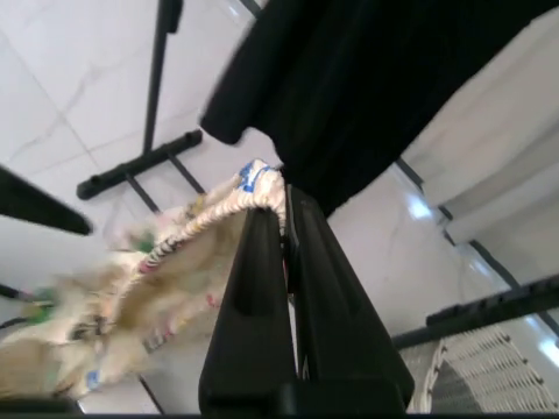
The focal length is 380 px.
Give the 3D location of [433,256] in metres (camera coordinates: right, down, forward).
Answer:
(0.511, 0.157, 1.298)

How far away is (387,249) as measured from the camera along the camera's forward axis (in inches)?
48.77

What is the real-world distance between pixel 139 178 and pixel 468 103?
1032mm

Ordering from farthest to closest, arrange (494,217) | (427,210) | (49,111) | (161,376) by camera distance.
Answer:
(427,210) → (494,217) → (49,111) → (161,376)

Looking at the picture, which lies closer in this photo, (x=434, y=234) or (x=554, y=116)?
(x=554, y=116)

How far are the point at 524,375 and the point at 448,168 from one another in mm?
801

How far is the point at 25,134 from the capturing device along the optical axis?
0.957 meters

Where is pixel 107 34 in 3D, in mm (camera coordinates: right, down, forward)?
(-584, -597, 1232)

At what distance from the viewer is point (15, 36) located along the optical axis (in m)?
1.087

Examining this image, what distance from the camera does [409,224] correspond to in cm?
132.7

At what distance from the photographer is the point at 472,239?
1.295 m

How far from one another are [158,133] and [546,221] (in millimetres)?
1199

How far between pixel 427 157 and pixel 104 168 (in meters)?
1.072

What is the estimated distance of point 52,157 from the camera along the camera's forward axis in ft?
3.137

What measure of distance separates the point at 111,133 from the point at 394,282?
0.959 metres

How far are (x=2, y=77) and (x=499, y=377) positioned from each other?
4.561 feet

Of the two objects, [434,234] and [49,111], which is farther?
[434,234]

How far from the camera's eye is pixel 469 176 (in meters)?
1.233

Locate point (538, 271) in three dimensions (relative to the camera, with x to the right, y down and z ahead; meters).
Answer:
(0.838, 0.203, 1.282)

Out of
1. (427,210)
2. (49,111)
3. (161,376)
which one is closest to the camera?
(161,376)

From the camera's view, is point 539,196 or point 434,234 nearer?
point 539,196

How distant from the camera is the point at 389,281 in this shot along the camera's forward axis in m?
1.184

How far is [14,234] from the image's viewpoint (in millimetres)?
838
